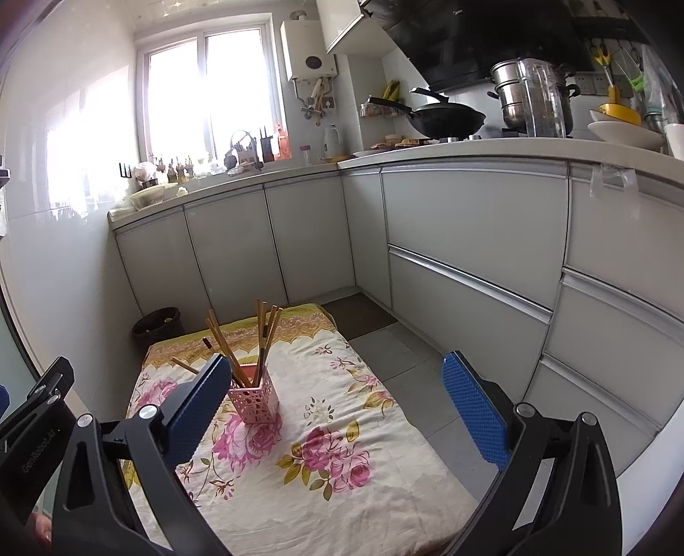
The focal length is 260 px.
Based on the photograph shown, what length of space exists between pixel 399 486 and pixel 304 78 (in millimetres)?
2080

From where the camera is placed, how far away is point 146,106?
1218 millimetres

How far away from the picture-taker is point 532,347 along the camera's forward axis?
0.517 meters

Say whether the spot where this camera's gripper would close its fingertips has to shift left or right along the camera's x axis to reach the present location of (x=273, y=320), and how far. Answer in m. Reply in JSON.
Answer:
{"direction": "left", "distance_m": 0.113}

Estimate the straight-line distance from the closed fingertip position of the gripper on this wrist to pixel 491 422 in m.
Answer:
0.080

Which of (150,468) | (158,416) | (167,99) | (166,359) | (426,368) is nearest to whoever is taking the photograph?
(150,468)

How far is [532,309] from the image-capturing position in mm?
504

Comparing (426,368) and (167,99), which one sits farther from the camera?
(167,99)

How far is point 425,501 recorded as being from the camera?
260 mm

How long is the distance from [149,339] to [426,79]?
1.793 metres

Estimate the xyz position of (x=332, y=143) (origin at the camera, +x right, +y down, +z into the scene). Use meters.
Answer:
(-0.033, -0.949, 1.618)

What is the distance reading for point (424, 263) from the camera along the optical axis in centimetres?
88.5

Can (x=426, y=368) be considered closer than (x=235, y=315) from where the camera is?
Yes

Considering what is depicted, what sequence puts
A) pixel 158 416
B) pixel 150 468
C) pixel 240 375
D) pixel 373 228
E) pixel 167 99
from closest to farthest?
pixel 150 468 → pixel 158 416 → pixel 240 375 → pixel 373 228 → pixel 167 99

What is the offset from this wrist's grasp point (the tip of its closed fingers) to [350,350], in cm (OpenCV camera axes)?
(3.3, 13.3, 52.2)

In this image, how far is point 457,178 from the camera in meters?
0.623

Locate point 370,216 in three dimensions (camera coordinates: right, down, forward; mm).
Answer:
(147, -299, 1158)

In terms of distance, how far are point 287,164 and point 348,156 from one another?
0.439m

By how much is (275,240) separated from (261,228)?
0.092 meters

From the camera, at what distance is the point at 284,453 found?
1.259 feet

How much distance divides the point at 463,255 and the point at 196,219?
1.119 metres

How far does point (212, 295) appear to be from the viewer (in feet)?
4.048

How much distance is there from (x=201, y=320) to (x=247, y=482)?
1.089 m

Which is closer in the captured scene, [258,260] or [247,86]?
[258,260]

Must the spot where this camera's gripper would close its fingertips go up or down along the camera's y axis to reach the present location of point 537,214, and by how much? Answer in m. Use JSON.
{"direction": "up", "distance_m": 0.182}

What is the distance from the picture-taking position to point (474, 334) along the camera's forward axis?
728mm

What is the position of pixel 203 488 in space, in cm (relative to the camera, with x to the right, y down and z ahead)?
(-22.9, 35.1, 30.3)
